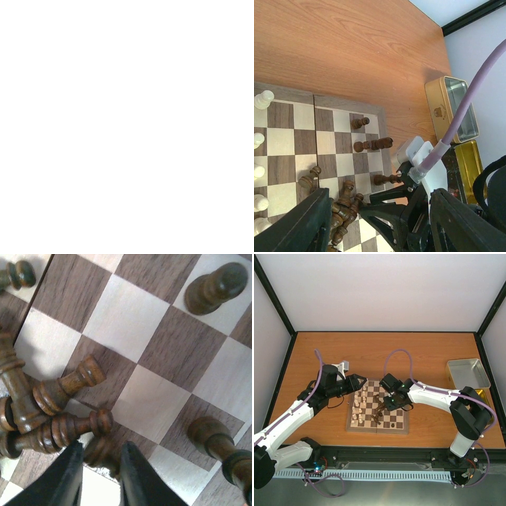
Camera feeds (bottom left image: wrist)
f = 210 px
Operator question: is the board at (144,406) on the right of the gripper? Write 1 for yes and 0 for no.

1

